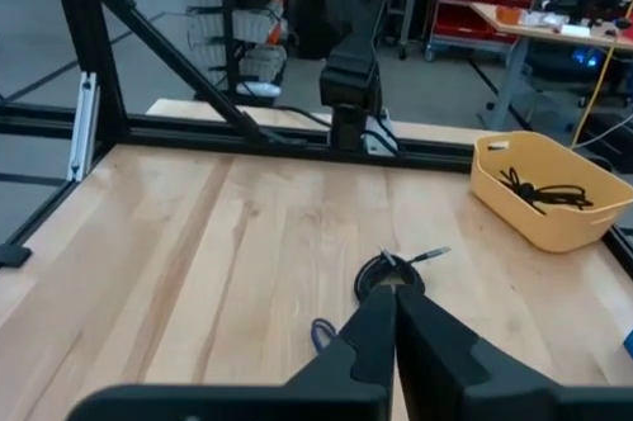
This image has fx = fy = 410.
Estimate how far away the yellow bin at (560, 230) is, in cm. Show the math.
Actual size ~ 19.8 cm
Edges: (474, 153), (607, 228)
Apparent size = sqrt((607 - 474)**2 + (228 - 153)**2) = 153 px
Depth = focal length * actual size / apparent size = 410 * 19.8 / 153 = 53.1 cm
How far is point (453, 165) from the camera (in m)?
0.66
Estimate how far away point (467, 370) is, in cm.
6.1
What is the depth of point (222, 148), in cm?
62.6
